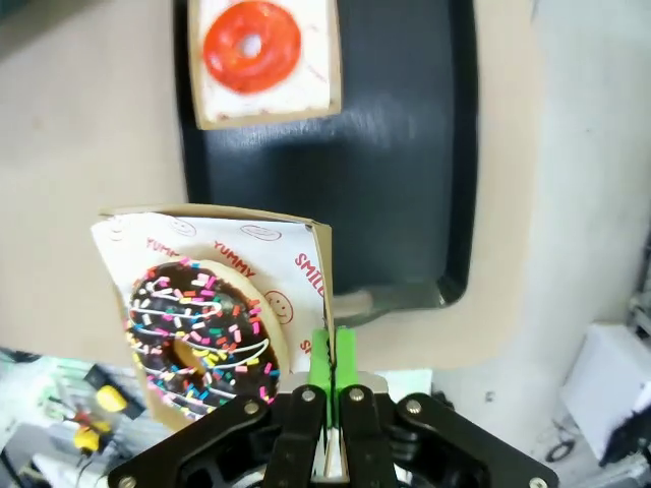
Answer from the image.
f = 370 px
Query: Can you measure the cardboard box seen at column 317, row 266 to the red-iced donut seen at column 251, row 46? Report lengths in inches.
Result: 9.5 in
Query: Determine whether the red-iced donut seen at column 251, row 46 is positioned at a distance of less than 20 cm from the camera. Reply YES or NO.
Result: NO
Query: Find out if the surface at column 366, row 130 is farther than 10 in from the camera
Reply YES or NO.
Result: YES
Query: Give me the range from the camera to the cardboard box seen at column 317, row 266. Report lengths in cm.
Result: 14.7 cm
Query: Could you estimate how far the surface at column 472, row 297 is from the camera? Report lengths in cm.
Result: 41.6 cm
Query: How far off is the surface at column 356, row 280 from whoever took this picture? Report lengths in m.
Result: 0.405 m
